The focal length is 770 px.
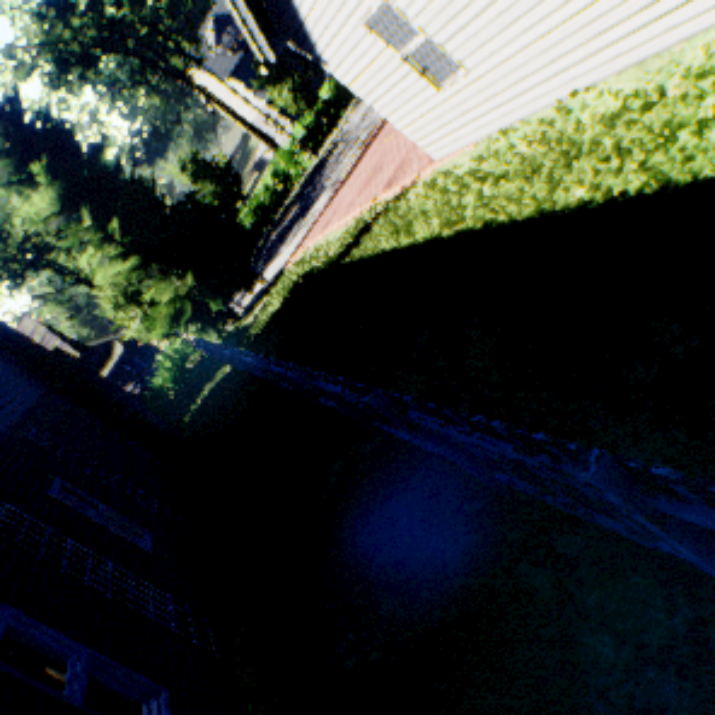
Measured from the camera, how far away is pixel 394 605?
6188 mm

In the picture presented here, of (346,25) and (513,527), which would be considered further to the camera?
(346,25)

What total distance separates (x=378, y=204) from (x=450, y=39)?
678 centimetres

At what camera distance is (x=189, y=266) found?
3143 centimetres

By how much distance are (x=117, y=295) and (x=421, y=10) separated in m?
27.8

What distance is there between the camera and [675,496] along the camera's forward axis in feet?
9.22

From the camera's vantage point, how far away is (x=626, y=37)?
8.69 m

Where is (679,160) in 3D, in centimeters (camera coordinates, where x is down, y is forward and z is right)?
(-154, 665, 256)

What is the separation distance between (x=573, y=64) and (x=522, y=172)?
4.38 ft

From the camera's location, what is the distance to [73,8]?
4594cm

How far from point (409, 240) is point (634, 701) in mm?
8781

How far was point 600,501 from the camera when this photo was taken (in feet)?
12.9

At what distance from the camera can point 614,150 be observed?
25.4ft

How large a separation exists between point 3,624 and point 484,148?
9.51m

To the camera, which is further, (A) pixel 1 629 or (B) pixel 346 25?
(B) pixel 346 25

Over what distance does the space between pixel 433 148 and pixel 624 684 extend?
36.9 ft

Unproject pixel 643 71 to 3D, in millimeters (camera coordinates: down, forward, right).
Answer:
(-2921, 8687, 2941)

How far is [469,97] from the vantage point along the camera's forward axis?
1166 centimetres

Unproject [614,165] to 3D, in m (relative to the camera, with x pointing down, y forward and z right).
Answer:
(-1.70, 7.50, 2.32)

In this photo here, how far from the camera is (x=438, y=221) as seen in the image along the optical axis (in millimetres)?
11105
